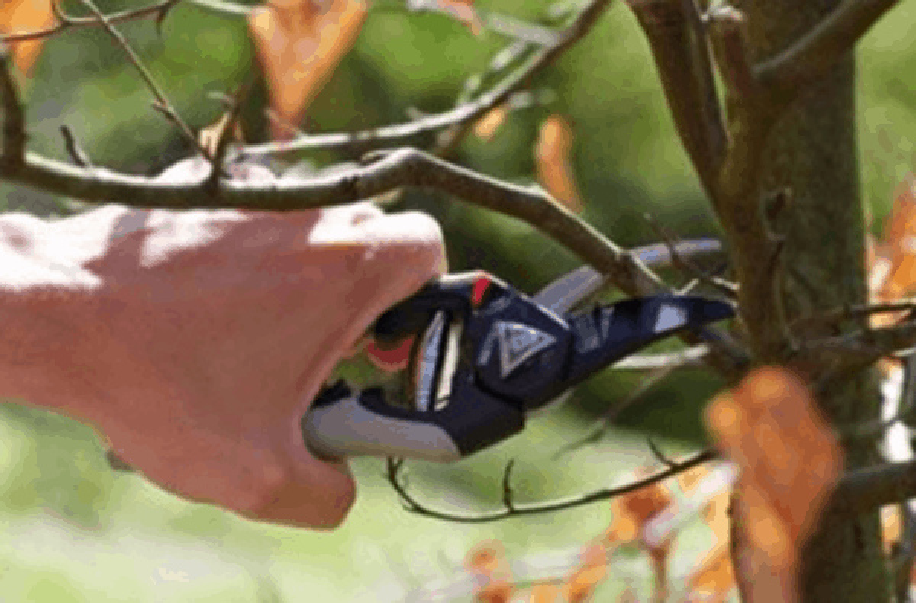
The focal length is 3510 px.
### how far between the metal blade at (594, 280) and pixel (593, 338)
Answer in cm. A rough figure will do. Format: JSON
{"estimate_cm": 8}

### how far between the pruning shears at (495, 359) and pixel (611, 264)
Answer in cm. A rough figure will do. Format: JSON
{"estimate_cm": 8}

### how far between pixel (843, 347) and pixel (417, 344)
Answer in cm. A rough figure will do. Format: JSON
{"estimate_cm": 13}

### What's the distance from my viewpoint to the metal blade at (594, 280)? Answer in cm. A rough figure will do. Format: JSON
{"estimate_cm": 105}

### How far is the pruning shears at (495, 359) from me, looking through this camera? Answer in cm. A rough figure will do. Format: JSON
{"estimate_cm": 98}

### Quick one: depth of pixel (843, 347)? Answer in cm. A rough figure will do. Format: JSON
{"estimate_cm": 105}

